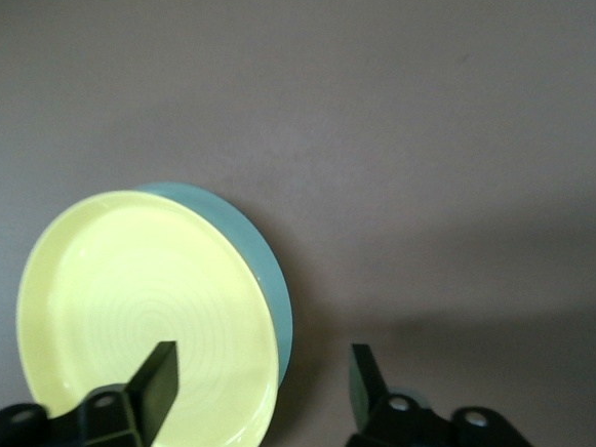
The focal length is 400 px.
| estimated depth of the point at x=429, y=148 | 0.213 metres. |
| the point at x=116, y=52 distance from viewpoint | 0.270 metres. |
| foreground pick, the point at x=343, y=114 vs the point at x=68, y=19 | The point at x=343, y=114. |
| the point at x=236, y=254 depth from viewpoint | 0.214 metres. |
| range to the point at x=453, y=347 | 0.215 metres. |
